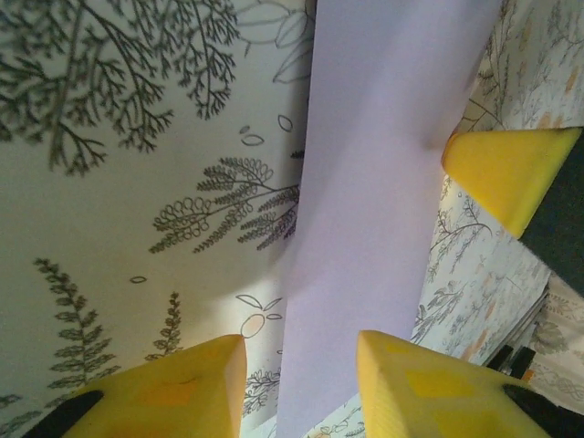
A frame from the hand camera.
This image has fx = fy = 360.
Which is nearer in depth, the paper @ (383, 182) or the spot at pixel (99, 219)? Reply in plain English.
In the depth comparison of the paper @ (383, 182) and the spot at pixel (99, 219), the closer one is the spot at pixel (99, 219).

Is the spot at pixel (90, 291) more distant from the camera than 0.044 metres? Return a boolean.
true

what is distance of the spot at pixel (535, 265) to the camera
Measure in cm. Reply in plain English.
The depth of the spot at pixel (535, 265) is 43.0 centimetres.

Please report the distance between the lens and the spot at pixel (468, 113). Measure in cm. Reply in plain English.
The distance between the lens and the spot at pixel (468, 113) is 15.9 centimetres.

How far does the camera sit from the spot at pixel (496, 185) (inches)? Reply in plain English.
Along the camera's viewing axis, the spot at pixel (496, 185) is 4.5 inches out.

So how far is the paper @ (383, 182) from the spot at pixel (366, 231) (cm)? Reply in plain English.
The paper @ (383, 182) and the spot at pixel (366, 231) sit about 1.9 centimetres from each other.

